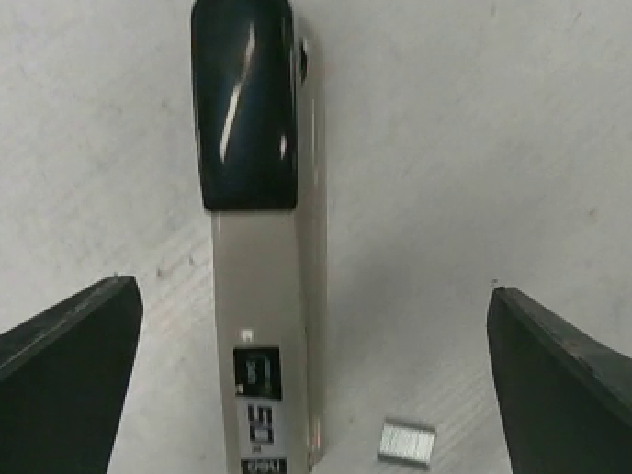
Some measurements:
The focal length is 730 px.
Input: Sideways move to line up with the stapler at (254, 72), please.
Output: 1.7 centimeters left
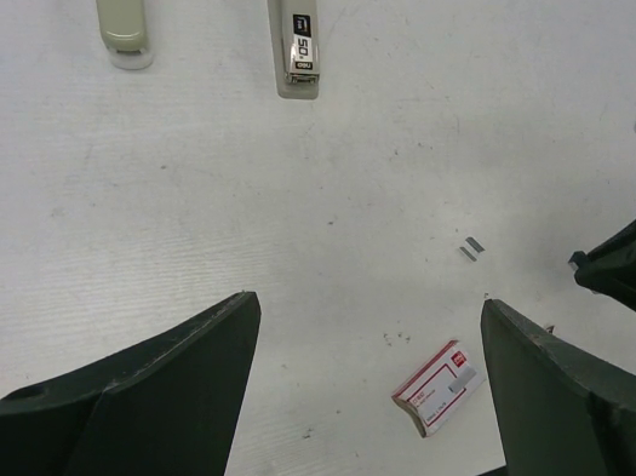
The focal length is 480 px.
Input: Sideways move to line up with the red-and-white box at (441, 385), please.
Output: 4.7 centimeters right
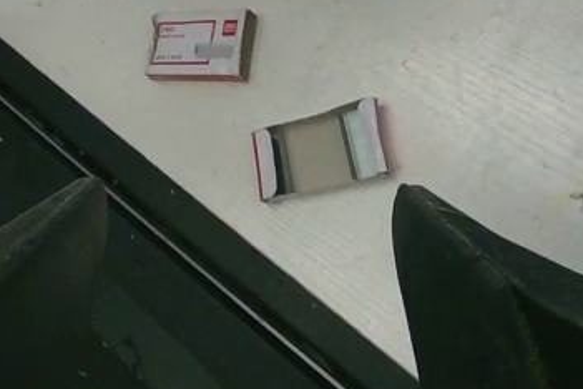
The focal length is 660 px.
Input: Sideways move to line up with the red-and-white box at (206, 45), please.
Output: 2.8 centimeters left
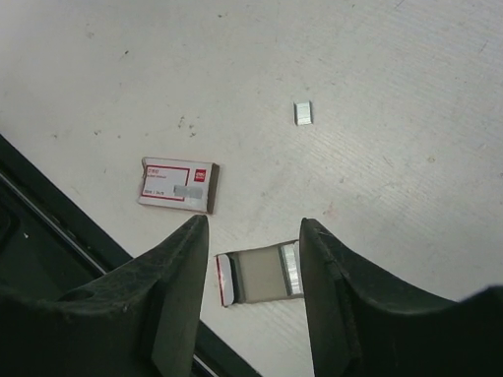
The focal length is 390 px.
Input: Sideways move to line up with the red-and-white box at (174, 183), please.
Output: 6.6 centimeters left
